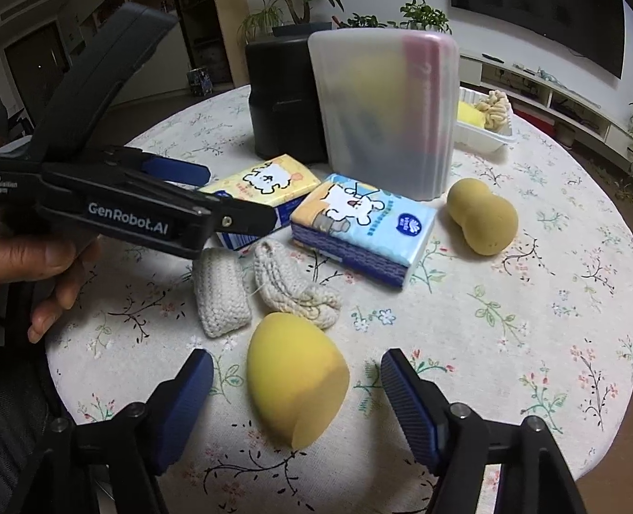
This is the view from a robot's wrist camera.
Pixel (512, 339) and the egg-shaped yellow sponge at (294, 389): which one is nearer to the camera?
egg-shaped yellow sponge at (294, 389)
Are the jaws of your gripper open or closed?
They are open.
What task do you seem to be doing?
You seem to be about to pick up the yellow egg-shaped sponge from the table.
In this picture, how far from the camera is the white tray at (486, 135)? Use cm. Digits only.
23.2
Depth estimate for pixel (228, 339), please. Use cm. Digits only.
13.9
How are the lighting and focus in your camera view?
Soft indoor light, mostly clear focus.
